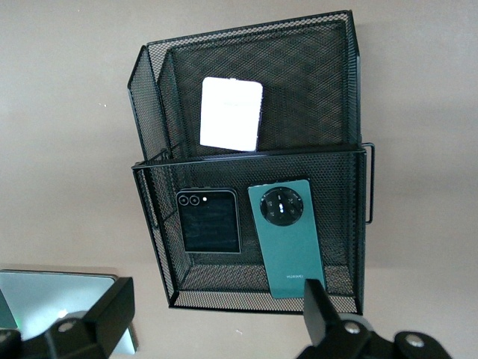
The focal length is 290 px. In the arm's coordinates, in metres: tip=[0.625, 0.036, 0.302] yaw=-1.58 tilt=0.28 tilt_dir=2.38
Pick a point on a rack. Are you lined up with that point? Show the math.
Rack: pixel (356, 224)
Spot straight below the gripper: (259, 185)
Gap right in the image ≈ 0.110 m
Gap up in the image ≈ -0.044 m
Image right, in the arm's axes = (cos(yaw), sin(yaw)) = (cos(-1.58), sin(-1.58)) = (-0.009, -1.000)
Image up, in the arm's axes = (-sin(yaw), cos(yaw)) = (1.000, -0.009)
Move = gap right * image right + gap up * image up = 0.110 * (-0.009, -1.000) + (-0.044) * (1.000, -0.009) = (-0.045, -0.110) m
Target = tip + move = (0.625, 0.036) + (-0.045, -0.110) = (0.580, -0.074) m
Distance to move = sqrt((-0.045)^2 + (-0.110)^2) = 0.119 m
Lined up (within 0.02 m)? 0.119 >= 0.02, so no
